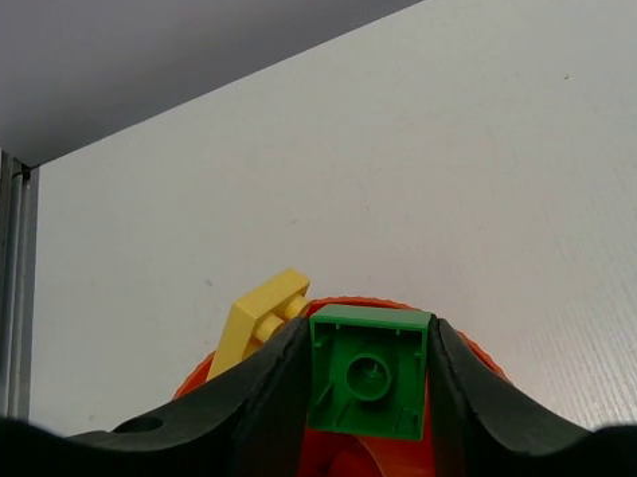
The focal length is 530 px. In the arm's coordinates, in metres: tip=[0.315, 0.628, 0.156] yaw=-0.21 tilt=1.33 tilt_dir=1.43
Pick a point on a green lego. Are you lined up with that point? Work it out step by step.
Green lego: pixel (370, 351)
Where the gripper would land if it went straight down: (370, 331)
Gap right in the image ≈ 0.003 m
Gap up in the image ≈ -0.009 m
Image right, in the arm's axes = (cos(yaw), sin(yaw)) = (cos(-0.21), sin(-0.21)) = (0.978, -0.208)
Image up, in the arm's axes = (-sin(yaw), cos(yaw)) = (0.208, 0.978)
Move = gap right × image right + gap up × image up = 0.003 × (0.978, -0.208) + (-0.009) × (0.208, 0.978) = (0.001, -0.009) m
New position = tip + move = (0.315, 0.628) + (0.001, -0.009) = (0.316, 0.619) m
Distance to move = √(0.001² + (-0.009)²) = 0.009 m
Lined up (within 0.02 m)? 0.009 < 0.02, so yes
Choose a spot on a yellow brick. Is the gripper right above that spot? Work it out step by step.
Yellow brick: pixel (260, 312)
Where the gripper would land if it went straight down: (370, 331)
Gap right in the image ≈ -0.037 m
Gap up in the image ≈ 0.010 m
Image right, in the arm's axes = (cos(yaw), sin(yaw)) = (cos(-0.21), sin(-0.21)) = (0.978, -0.208)
Image up, in the arm's axes = (-sin(yaw), cos(yaw)) = (0.208, 0.978)
Move = gap right × image right + gap up × image up = -0.037 × (0.978, -0.208) + 0.010 × (0.208, 0.978) = (-0.034, 0.017) m
New position = tip + move = (0.315, 0.628) + (-0.034, 0.017) = (0.281, 0.645) m
Distance to move = √((-0.034)² + 0.017²) = 0.038 m
Lined up (within 0.02 m)? 0.038 ≥ 0.02, so no
